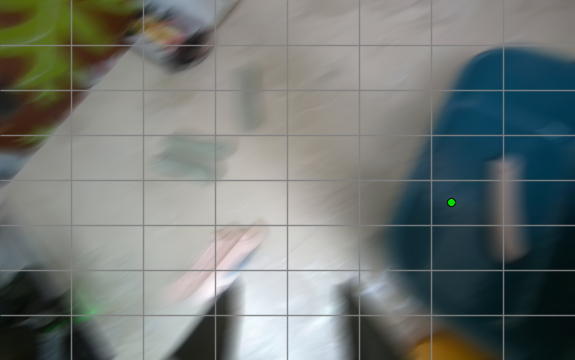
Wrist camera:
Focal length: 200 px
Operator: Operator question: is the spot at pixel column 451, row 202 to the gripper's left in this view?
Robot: no
